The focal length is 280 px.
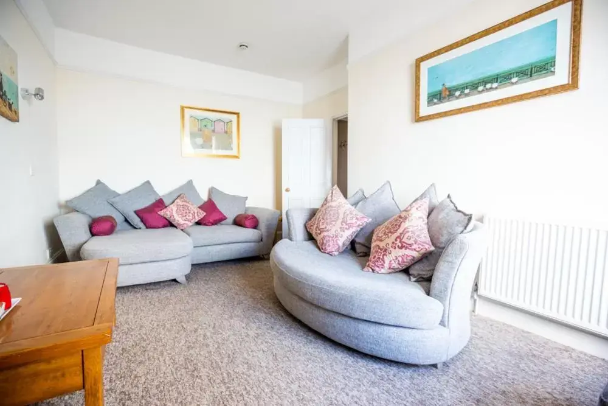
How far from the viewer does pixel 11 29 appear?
198 centimetres

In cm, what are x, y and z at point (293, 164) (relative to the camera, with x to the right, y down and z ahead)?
(-16, -57, 415)

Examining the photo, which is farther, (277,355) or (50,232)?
(50,232)

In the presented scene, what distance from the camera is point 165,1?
8.54 feet

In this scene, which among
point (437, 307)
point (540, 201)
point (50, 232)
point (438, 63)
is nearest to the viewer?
point (437, 307)

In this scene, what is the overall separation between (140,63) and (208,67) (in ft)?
2.84

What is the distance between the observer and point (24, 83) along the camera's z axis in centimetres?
225

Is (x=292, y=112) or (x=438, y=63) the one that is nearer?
(x=438, y=63)

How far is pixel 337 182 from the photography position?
4801 mm

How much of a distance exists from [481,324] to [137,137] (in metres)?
4.22

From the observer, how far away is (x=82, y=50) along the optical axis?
326 centimetres

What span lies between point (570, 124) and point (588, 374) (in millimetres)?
1406

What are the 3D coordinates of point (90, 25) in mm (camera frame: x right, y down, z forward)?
(-2331, -1930, 3053)

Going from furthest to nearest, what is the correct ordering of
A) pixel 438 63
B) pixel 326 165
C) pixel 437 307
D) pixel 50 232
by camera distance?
pixel 326 165, pixel 50 232, pixel 438 63, pixel 437 307

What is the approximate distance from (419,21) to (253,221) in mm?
2756

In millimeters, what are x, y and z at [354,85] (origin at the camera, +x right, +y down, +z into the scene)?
(589, -1361, 3246)

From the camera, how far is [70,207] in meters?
3.35

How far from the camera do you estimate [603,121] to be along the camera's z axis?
5.21ft

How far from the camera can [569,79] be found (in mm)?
1679

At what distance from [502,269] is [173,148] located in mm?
3954

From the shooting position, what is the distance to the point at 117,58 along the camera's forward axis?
135 inches

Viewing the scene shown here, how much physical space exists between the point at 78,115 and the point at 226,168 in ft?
6.10

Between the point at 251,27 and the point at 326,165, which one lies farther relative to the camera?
the point at 326,165
